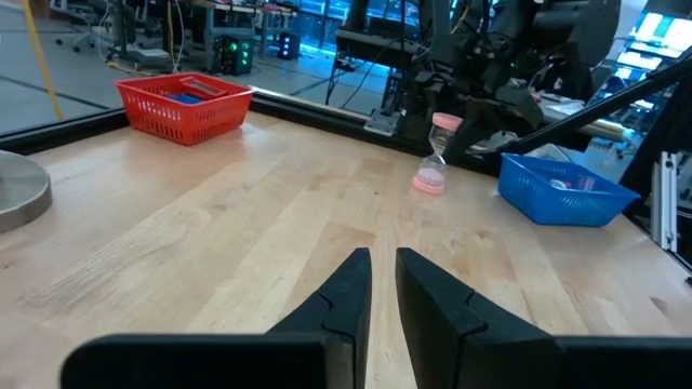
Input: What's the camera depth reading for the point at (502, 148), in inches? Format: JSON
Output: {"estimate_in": 22.2}
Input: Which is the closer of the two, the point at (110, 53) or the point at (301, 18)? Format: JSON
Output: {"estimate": "point at (110, 53)"}
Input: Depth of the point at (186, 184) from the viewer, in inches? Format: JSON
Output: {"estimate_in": 14.0}
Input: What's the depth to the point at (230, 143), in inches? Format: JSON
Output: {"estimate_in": 18.7}
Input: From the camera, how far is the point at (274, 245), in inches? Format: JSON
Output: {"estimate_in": 11.7}
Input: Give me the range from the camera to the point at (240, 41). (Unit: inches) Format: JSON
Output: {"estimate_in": 164.3}
